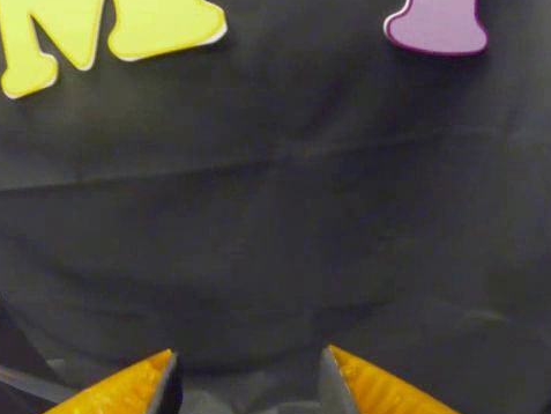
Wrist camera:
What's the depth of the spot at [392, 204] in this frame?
The depth is 20.1 inches.
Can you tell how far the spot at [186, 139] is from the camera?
The camera is 18.8 inches from the spot at [186, 139].
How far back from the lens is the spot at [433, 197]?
The spot at [433, 197] sits about 19.5 inches away.
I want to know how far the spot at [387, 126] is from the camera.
Roughly 17.8 inches.
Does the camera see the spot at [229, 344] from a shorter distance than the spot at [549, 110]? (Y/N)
N
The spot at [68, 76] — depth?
16.9 inches, roughly.
